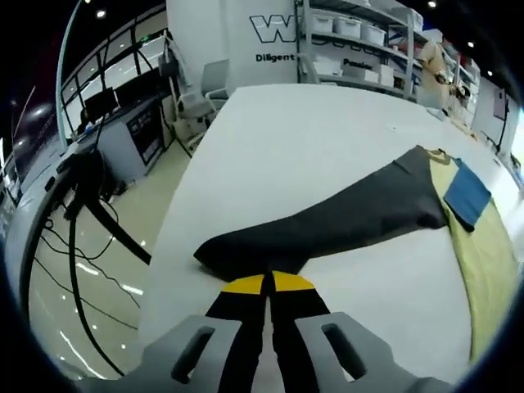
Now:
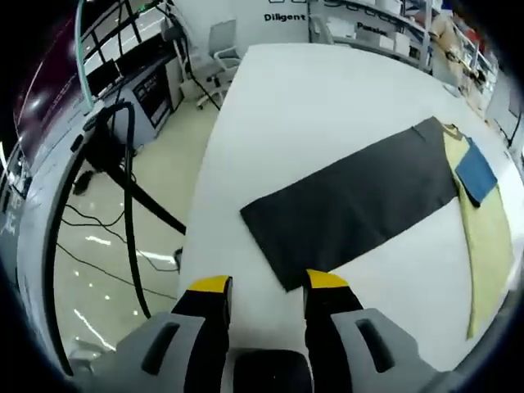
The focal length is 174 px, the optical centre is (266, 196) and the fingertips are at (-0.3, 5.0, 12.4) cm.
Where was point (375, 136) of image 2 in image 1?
[352, 175]
